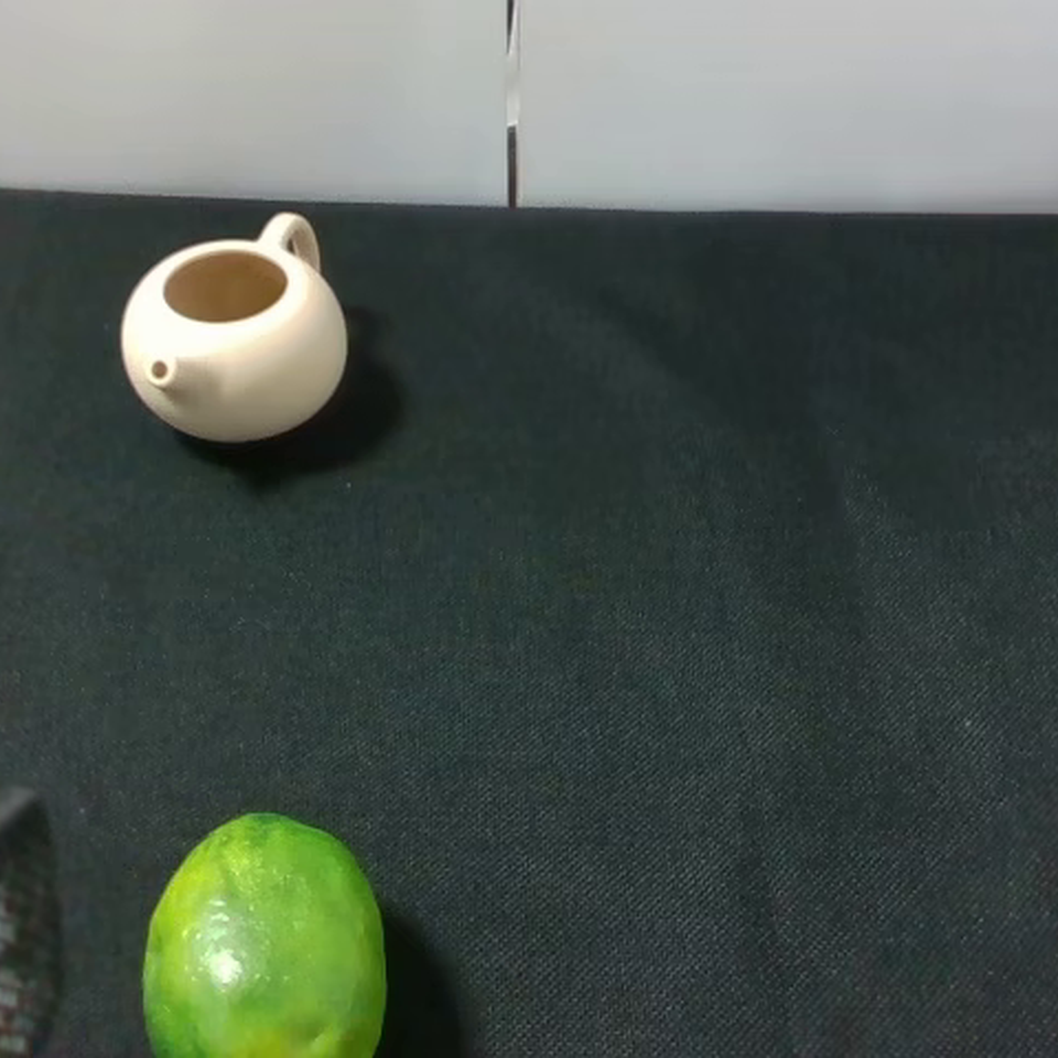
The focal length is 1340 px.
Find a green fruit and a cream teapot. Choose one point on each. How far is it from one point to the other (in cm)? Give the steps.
Green fruit: pixel (263, 937), depth ≈ 33.8 cm
Cream teapot: pixel (236, 338), depth ≈ 50.3 cm
Gap in the image plane ≈ 17.9 cm
Depth gap = 50.3 − 33.8 = 16.5 cm
Distance = √(gap in the image plane² + depth gap²) = √(17.9² + 16.5²) = 24.3 cm
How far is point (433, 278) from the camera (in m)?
0.620
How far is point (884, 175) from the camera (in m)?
0.668
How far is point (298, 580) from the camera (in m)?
0.495
